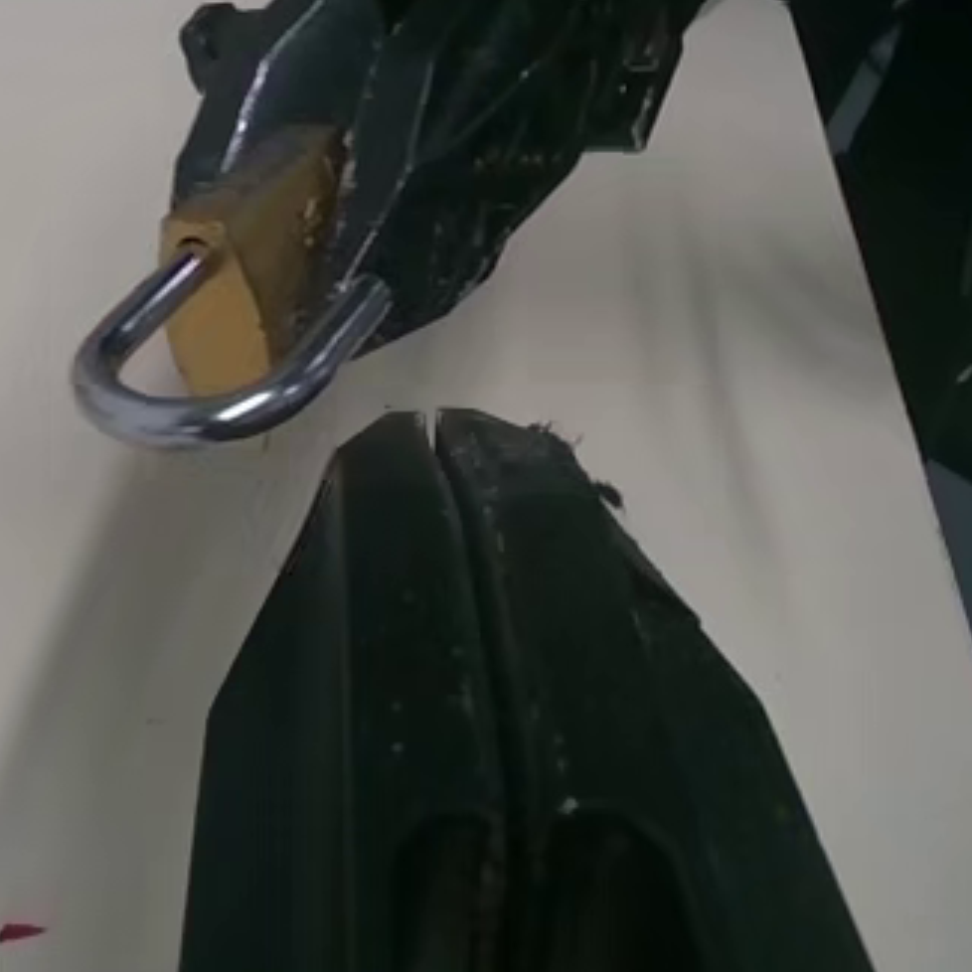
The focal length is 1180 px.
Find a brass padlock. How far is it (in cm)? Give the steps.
Position in the image: (260, 219)
Opposite edges: (162, 235), (306, 273)
Size in pixels = sqrt((306 - 162)^2 + (273 - 235)^2) = 149 px
Real size ≈ 1.3 cm
Distance = focal length * real size / size in pixels = 1180 * 1.3 / 149 = 10.3 cm
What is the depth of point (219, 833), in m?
0.062
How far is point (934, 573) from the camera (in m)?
0.252
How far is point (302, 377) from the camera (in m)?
0.098
